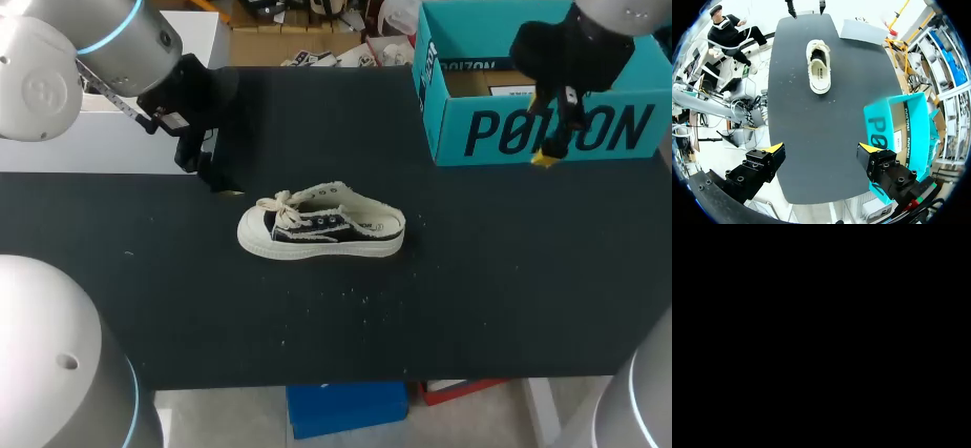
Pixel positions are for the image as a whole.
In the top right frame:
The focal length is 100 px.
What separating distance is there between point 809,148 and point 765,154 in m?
0.29

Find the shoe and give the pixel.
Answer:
(818, 65)

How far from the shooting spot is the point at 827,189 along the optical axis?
0.32 meters

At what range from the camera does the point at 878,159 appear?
0.06 m

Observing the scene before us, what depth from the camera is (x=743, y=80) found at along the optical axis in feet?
2.61

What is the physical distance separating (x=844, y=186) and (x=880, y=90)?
0.47 m

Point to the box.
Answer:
(908,126)

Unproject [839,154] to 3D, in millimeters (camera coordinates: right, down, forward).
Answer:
(63, 165, 347)

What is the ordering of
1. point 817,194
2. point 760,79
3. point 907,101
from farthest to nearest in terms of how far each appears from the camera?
point 760,79, point 907,101, point 817,194

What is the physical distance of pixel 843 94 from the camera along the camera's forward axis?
0.39 m

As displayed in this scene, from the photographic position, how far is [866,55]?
17.04 inches

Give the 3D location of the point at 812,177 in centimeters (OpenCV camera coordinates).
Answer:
(-4.0, 26.6, 32.5)

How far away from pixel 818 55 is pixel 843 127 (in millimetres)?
291

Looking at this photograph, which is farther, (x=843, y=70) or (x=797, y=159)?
(x=843, y=70)

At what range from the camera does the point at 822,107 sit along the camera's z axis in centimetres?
37.0

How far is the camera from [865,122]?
374 millimetres

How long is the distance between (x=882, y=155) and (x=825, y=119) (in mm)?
301

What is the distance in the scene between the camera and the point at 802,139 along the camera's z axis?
0.35 metres

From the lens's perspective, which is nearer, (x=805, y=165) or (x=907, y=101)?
(x=805, y=165)
